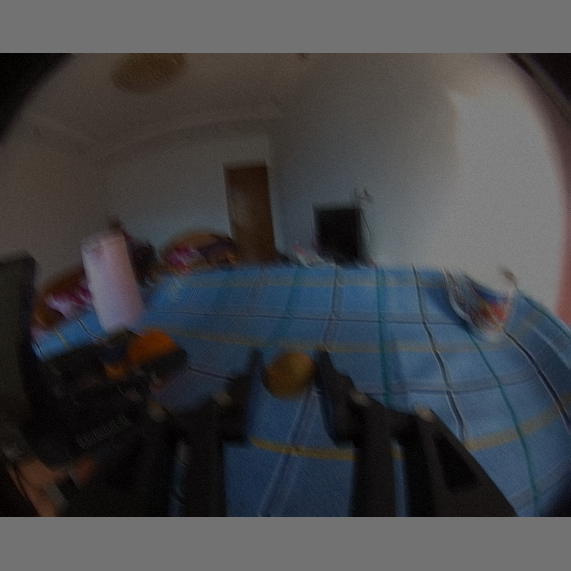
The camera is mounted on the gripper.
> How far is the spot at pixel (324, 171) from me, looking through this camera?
203cm
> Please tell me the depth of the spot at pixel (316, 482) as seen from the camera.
12cm
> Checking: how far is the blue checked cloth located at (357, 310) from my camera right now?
36cm
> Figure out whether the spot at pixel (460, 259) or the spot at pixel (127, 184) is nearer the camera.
the spot at pixel (460, 259)
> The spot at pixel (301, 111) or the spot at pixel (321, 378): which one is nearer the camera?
the spot at pixel (321, 378)
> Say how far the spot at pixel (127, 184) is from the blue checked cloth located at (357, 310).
490cm
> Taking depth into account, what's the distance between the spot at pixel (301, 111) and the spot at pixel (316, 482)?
323cm
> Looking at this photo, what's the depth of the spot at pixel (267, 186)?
409cm
